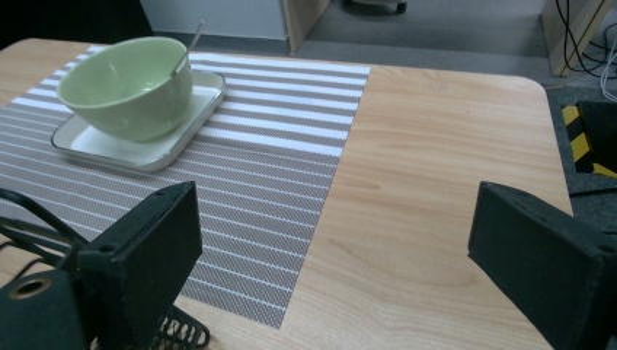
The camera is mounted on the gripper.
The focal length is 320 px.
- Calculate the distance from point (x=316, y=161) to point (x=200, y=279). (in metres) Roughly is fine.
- 0.13 m
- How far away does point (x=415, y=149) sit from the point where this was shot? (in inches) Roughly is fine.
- 11 in
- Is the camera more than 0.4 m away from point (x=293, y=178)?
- No
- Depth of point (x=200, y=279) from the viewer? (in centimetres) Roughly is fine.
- 22 cm
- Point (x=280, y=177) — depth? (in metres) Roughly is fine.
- 0.28 m
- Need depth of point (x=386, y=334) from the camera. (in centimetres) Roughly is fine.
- 19 cm
